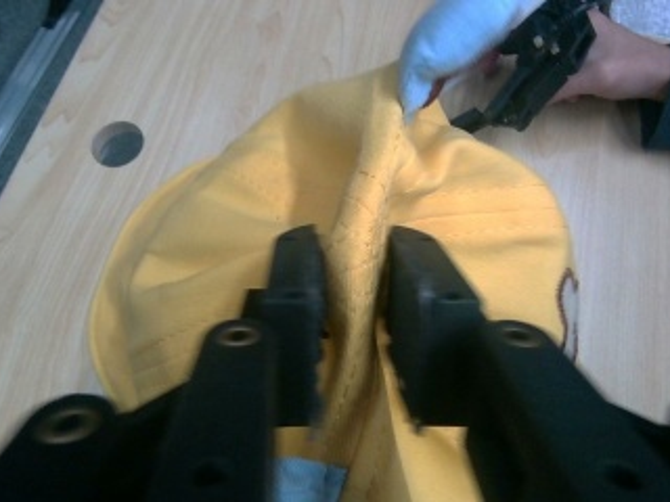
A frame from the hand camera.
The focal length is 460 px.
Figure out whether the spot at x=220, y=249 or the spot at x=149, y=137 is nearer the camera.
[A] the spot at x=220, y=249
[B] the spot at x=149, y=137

[A] the spot at x=220, y=249

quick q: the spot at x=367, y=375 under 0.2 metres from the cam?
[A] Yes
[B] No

[A] Yes

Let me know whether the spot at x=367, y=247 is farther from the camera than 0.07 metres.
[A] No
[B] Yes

[B] Yes

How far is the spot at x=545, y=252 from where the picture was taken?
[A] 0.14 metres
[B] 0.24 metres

[A] 0.14 metres

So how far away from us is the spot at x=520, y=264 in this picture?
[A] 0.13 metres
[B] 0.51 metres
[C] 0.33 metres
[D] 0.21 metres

[A] 0.13 metres

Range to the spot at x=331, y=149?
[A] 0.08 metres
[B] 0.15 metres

[B] 0.15 metres

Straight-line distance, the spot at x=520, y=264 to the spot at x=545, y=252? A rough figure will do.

0.01 metres

